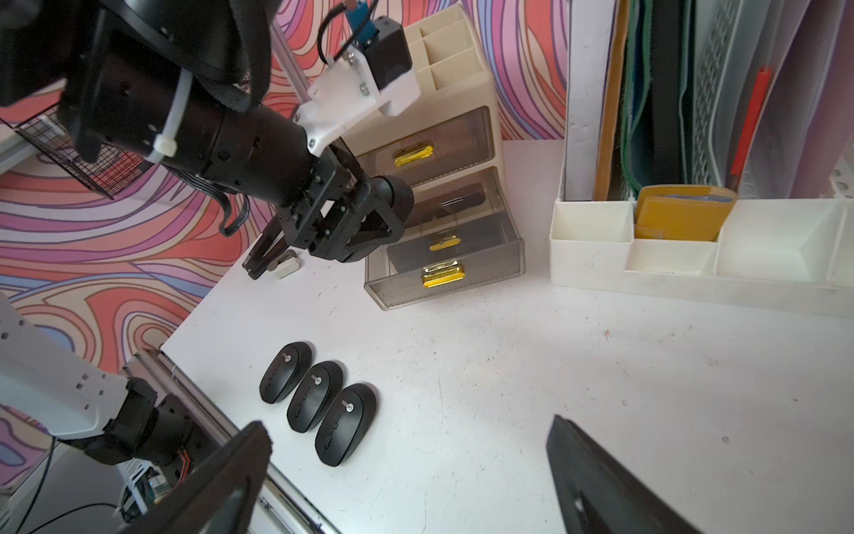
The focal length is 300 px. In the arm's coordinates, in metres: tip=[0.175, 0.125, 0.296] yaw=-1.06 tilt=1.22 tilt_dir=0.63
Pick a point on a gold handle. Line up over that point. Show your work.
Gold handle: at (419, 151)
Where the gripper would land: (503, 520)
Offset right in the image: about -0.022 m
Offset up in the image: about 0.330 m
Image right, in the arm's axes = (cos(yaw), sin(yaw)) = (cos(-1.06), sin(-1.06)) = (0.489, -0.872)
Image up, in the arm's axes = (-sin(yaw), cos(yaw)) = (0.872, 0.489)
Move = offset right * image right + offset up * image up = -0.022 * (0.489, -0.872) + 0.330 * (0.872, 0.489) = (0.277, 0.181) m
New position = tip + move = (0.175, 0.125) + (0.277, 0.181) = (0.452, 0.306) m
Distance to move = sqrt(0.277^2 + 0.181^2) = 0.331 m
Lined up before moving (within 0.02 m)? 0.331 >= 0.02, so no
